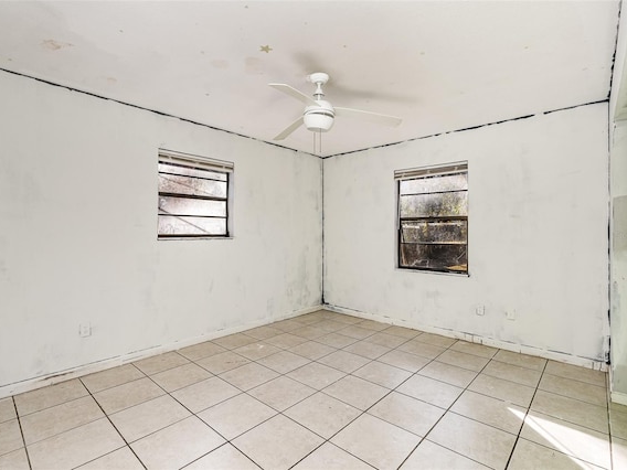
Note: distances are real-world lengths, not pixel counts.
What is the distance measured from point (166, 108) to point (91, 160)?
2.96 feet

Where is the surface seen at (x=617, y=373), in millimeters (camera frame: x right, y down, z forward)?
(2332, 1065, 2622)

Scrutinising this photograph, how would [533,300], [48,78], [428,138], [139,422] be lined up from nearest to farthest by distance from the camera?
[139,422] → [48,78] → [533,300] → [428,138]

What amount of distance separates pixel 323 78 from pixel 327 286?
11.7 feet

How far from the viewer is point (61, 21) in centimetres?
195

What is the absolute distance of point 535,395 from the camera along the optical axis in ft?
8.85

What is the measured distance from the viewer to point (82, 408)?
2370mm

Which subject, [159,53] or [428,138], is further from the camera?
[428,138]

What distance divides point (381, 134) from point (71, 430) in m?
4.11

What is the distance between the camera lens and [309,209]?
17.3 ft

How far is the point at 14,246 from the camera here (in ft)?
8.42

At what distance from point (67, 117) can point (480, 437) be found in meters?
4.05

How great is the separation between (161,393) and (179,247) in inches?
61.5

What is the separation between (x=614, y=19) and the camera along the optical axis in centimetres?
201

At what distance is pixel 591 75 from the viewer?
2.73 metres

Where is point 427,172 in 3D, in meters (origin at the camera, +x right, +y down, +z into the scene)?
(1.49, -0.82, 4.38)

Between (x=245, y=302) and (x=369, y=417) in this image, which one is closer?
(x=369, y=417)

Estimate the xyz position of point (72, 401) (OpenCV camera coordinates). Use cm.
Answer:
(-187, 128, 248)

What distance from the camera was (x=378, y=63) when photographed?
8.14 feet

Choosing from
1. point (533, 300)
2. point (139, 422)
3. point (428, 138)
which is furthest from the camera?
point (428, 138)

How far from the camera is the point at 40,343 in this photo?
2.68 m

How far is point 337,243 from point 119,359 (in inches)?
131

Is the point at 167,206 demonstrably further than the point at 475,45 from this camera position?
Yes
